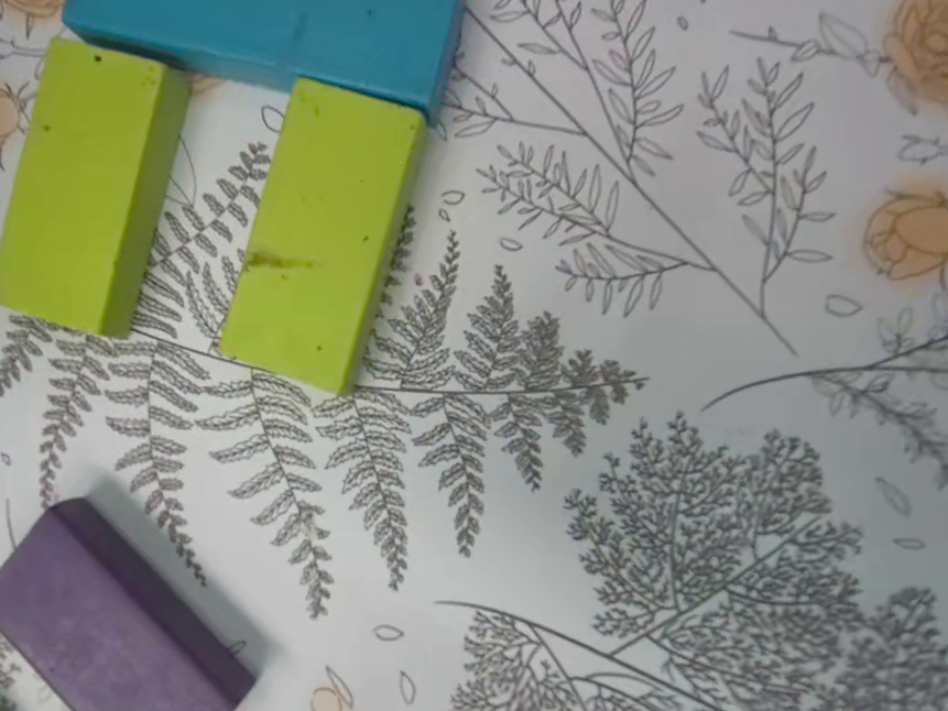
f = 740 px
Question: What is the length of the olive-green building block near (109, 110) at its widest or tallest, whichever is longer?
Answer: Roughly 6.0 centimeters.

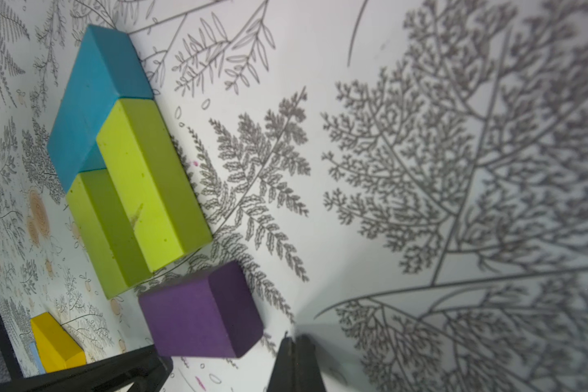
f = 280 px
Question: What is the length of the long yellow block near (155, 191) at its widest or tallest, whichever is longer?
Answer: Roughly 5.9 centimeters.

